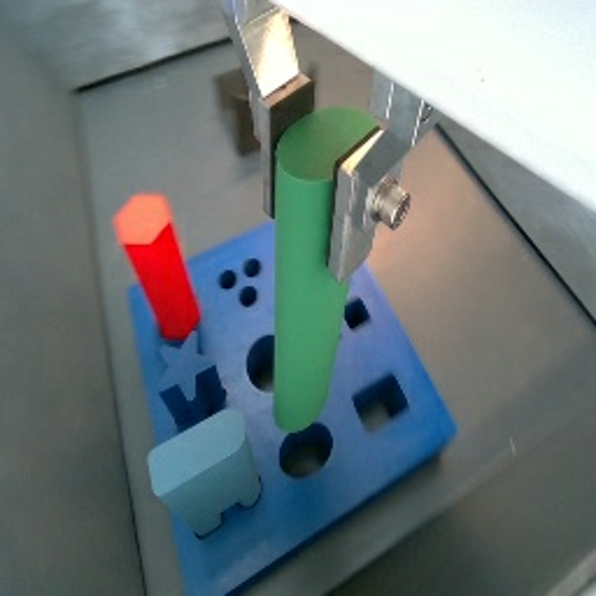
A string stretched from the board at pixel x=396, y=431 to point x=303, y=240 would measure 20.8 centimeters.
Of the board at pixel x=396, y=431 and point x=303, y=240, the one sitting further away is the board at pixel x=396, y=431.
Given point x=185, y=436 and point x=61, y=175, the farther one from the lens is point x=61, y=175.
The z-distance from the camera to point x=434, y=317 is 40.6 centimeters.
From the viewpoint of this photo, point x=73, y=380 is 34.0 centimeters away.
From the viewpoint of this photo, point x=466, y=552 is 23.5 centimeters away.
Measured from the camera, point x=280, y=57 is 13.0 centimeters away.
